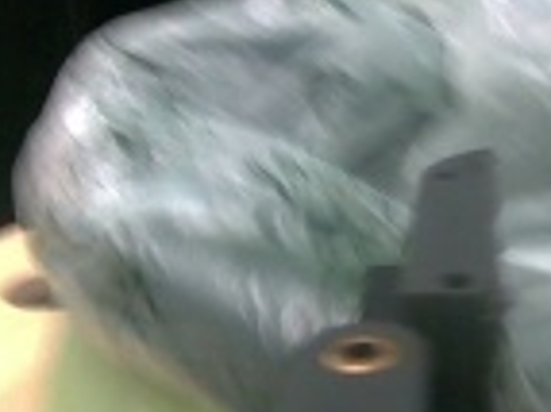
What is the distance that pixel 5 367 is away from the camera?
565 mm

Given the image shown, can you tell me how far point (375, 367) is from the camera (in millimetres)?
72

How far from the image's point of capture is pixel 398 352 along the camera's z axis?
0.238ft

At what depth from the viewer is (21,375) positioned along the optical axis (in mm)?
561
